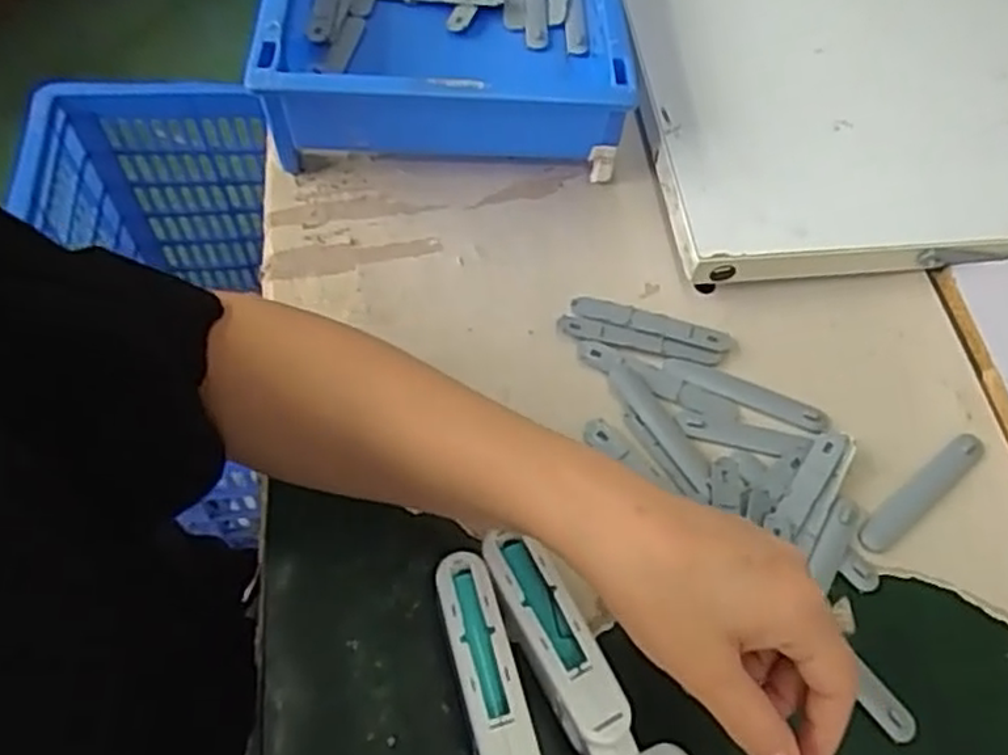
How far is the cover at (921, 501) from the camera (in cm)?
45.2
